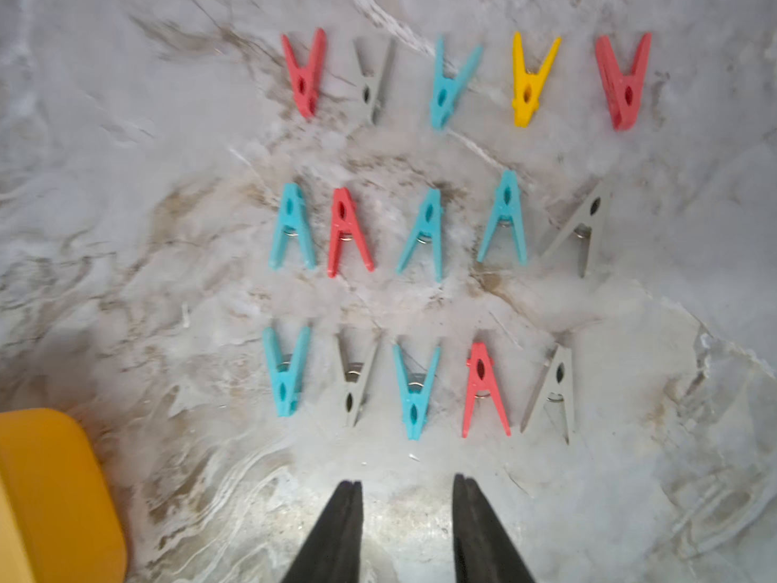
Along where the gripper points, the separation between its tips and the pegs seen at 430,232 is 6.2 in.
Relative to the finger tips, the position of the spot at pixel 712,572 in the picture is lower.
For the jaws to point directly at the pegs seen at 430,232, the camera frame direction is up.
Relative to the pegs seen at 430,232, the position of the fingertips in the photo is lower.
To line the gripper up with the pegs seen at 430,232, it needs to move 0.5 in to the right.
